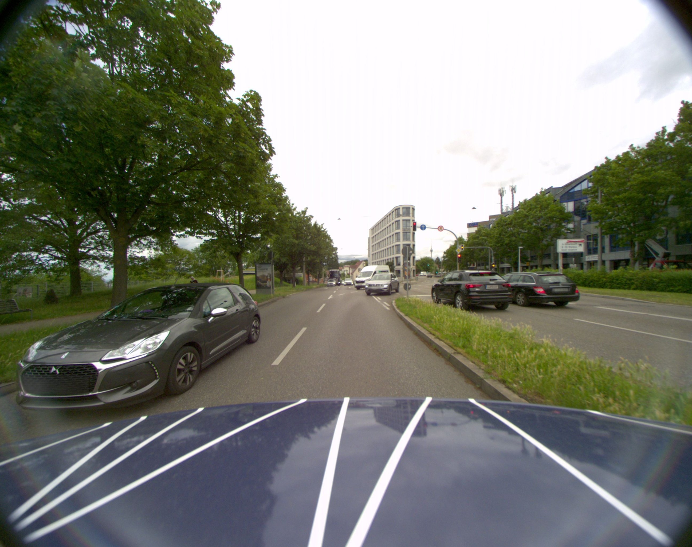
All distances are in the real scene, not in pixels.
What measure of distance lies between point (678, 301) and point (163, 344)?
19.0 m

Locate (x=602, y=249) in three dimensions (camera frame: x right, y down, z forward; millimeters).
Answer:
(33951, -3570, 32285)

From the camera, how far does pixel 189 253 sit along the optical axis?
75389 mm

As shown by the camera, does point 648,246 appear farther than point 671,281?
Yes

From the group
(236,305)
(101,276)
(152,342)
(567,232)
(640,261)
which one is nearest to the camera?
(152,342)

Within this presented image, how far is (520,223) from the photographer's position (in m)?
40.6

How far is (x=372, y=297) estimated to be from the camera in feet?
56.6

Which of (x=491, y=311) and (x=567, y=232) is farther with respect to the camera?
(x=567, y=232)

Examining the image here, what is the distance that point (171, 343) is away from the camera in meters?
3.24

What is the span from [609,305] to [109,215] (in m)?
18.4

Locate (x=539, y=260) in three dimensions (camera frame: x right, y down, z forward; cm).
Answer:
(3139, -260, 3970)

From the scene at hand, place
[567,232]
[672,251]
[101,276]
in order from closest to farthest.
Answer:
[672,251] → [567,232] → [101,276]

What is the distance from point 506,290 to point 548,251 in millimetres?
46681

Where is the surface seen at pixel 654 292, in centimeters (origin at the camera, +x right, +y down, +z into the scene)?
(1938, 103, 1534)

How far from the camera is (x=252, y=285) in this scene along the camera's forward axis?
99.4 feet

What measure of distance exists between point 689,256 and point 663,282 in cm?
1870

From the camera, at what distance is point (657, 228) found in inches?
786

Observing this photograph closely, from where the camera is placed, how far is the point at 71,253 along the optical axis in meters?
13.4

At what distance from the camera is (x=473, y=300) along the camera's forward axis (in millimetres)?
8707

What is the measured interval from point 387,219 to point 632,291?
214 feet

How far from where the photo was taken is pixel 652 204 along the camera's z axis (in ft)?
74.3

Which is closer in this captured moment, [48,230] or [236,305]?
[236,305]

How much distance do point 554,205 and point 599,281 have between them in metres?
23.2
